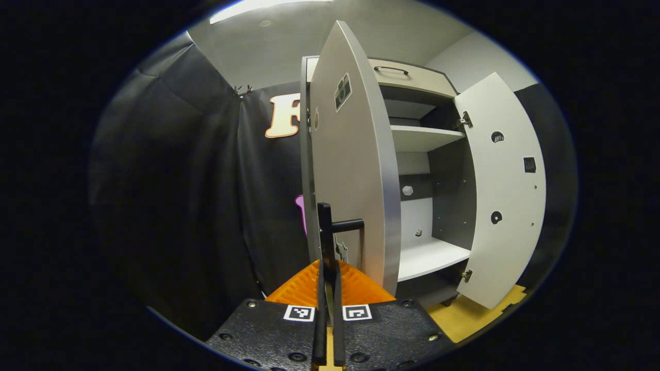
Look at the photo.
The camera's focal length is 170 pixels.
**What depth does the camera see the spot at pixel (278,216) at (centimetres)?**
approximately 70.1cm

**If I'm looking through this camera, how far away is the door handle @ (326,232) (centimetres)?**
approximately 11.0cm

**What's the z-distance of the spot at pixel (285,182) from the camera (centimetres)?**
approximately 69.8cm

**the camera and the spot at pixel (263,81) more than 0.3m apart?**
yes

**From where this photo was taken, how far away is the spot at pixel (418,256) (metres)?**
approximately 0.456m

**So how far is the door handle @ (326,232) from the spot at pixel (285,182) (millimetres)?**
approximately 620mm

